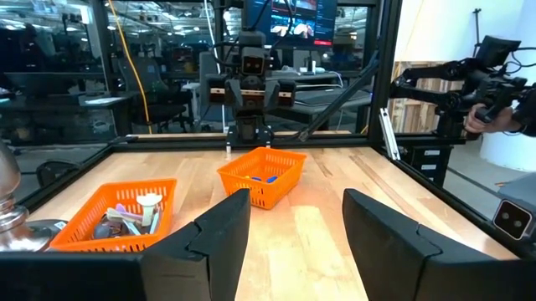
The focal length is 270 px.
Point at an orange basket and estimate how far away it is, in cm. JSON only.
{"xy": [265, 163], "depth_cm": 60.0}
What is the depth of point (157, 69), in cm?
303.4
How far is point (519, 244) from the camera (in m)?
0.37
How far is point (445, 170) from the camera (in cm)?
83.6
